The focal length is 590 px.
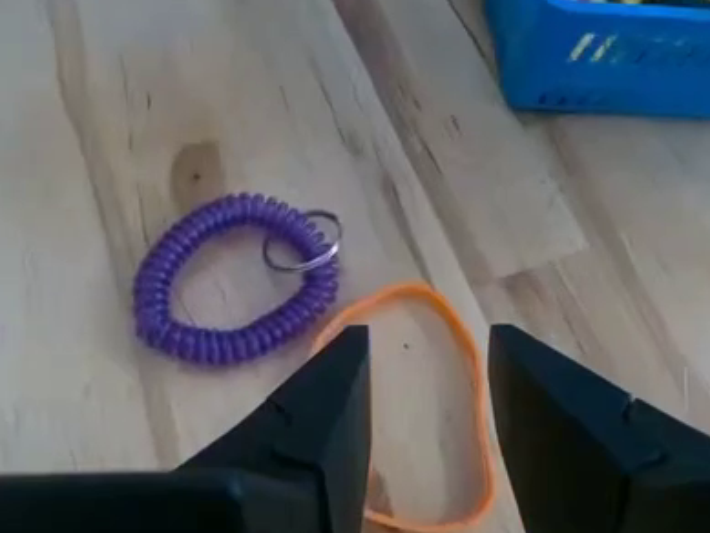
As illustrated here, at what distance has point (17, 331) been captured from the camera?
159mm

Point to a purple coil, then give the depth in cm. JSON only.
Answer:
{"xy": [232, 282], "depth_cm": 16.9}

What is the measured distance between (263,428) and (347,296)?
103 mm

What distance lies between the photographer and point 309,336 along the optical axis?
0.538 feet

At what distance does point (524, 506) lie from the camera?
0.284 feet

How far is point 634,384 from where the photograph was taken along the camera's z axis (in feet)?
0.545

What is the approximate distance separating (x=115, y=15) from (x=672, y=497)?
223 mm

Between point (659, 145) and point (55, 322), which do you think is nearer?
point (55, 322)

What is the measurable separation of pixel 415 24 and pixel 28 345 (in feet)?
0.550

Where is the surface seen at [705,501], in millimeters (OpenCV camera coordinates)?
(28, 19, 47)

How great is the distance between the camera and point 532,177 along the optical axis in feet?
0.637

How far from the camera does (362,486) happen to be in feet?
0.294

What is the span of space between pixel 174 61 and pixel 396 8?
86mm

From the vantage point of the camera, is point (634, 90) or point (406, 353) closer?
point (406, 353)

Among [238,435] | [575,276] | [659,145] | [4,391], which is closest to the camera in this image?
[238,435]

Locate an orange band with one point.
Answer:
(426,395)

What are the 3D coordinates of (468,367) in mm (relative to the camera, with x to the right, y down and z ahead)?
(32, 28, 164)

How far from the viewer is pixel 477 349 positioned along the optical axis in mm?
165

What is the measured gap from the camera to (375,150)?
19.3 centimetres
